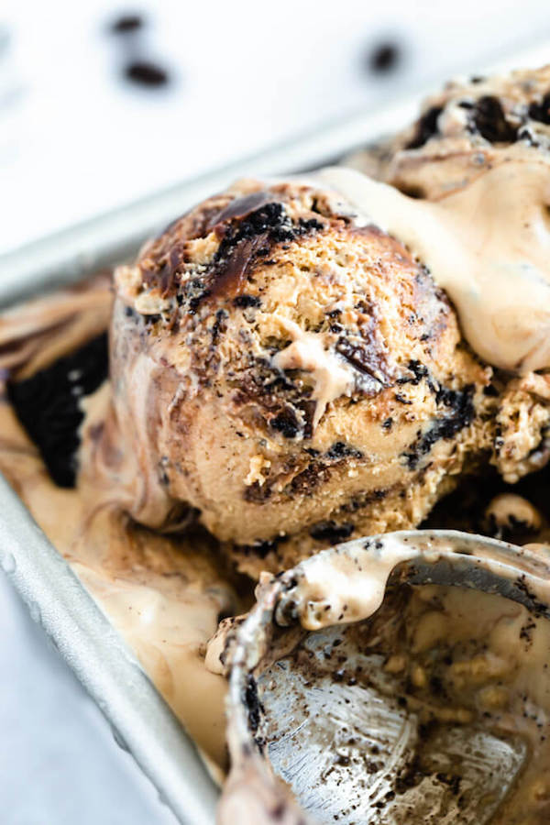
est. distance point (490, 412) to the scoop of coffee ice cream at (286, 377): 3.2 centimeters
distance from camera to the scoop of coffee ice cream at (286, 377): 18.7 centimeters
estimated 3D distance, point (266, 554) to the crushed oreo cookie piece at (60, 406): 4.4 centimeters
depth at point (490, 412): 20.1 centimeters
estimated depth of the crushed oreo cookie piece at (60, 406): 22.7 centimeters
